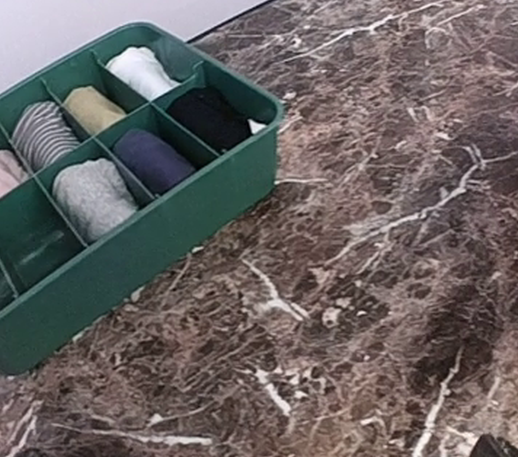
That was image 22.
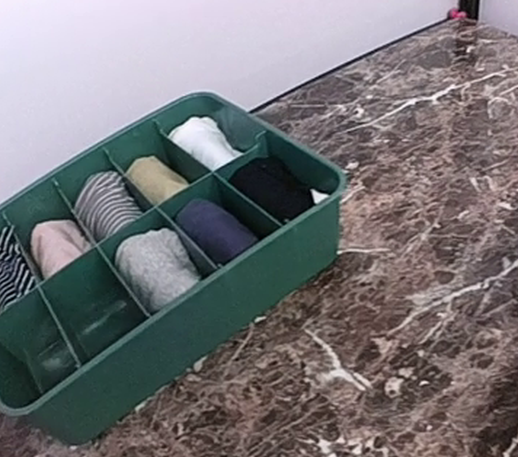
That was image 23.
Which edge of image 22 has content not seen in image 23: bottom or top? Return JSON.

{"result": "bottom"}

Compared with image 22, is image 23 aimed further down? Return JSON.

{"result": "no"}

